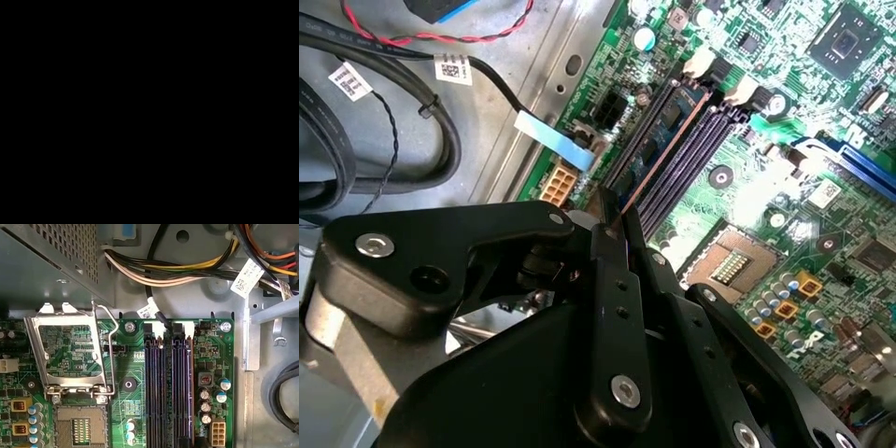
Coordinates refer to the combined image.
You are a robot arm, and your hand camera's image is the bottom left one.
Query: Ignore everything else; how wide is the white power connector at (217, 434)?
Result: 1.2 cm
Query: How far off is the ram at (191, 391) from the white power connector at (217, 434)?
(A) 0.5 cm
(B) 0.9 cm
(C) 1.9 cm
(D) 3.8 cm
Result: D
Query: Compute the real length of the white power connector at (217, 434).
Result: 2.0 cm
